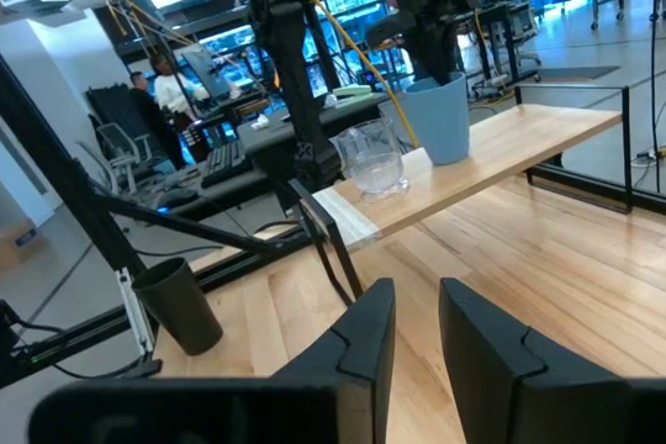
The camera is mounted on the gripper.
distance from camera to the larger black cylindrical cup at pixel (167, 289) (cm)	52.8
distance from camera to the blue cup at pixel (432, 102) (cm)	47.8
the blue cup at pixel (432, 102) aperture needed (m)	0.070
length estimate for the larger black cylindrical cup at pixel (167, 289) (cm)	14.3
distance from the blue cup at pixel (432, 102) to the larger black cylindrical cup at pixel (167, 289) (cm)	41.9
